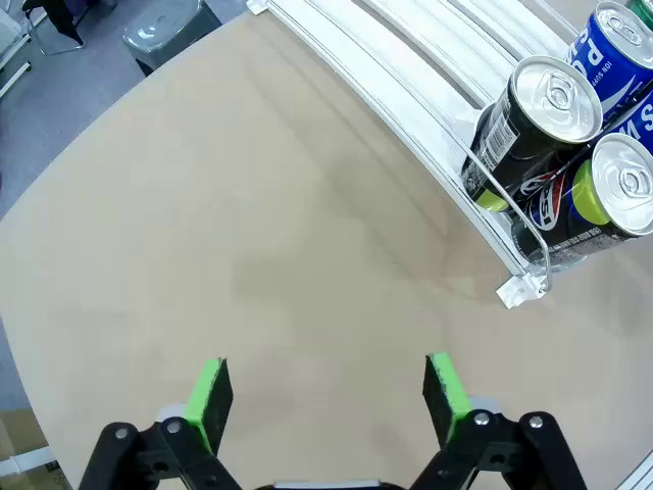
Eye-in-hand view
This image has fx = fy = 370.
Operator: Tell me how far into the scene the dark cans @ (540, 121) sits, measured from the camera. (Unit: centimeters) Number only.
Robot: 14
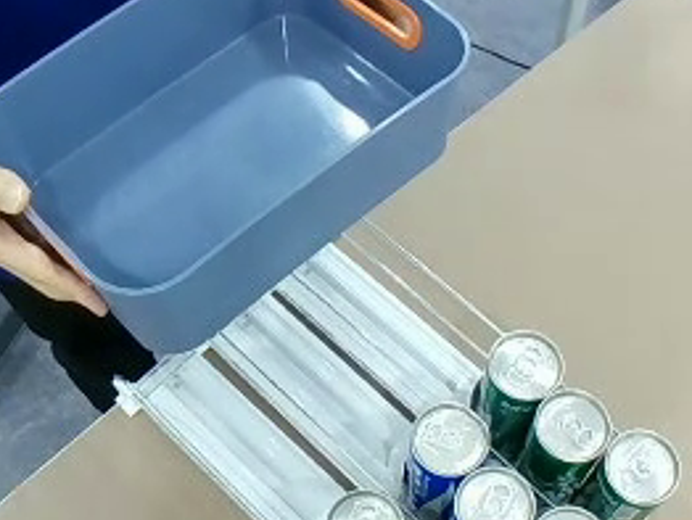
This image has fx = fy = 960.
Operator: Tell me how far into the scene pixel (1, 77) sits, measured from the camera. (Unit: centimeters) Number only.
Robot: 71
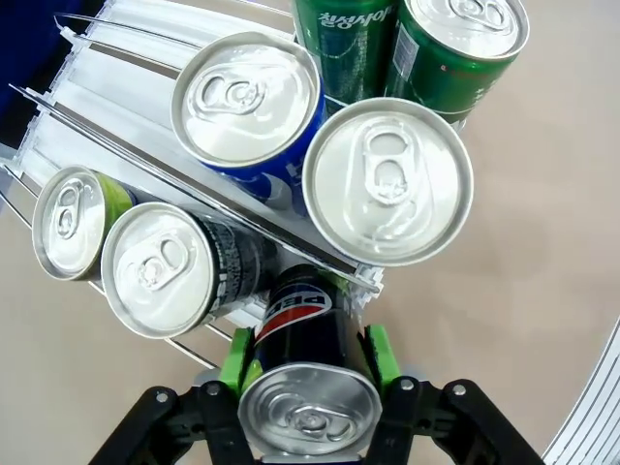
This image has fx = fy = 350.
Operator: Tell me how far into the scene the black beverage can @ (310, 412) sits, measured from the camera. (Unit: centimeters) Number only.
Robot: 11
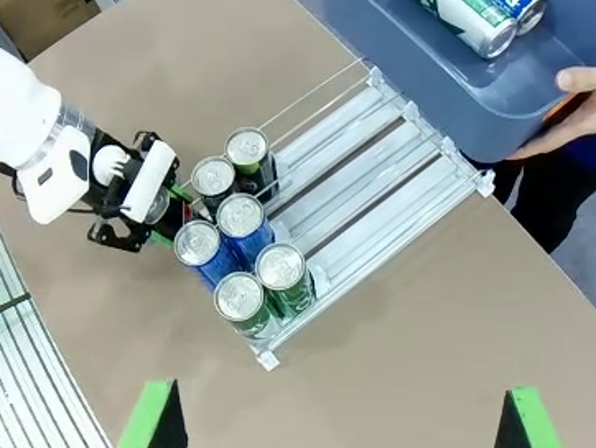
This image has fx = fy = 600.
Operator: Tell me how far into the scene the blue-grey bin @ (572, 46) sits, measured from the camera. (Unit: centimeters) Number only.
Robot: 57
